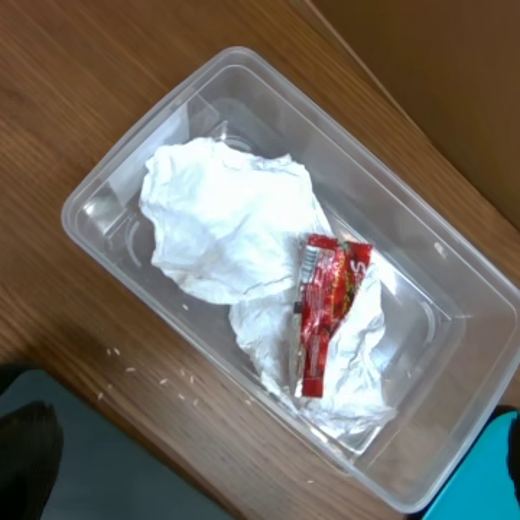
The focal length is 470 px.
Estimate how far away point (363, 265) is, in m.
0.400
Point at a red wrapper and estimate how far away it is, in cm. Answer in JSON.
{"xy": [335, 260], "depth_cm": 40.1}
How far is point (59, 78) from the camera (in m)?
0.414
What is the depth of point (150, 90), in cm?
43.2
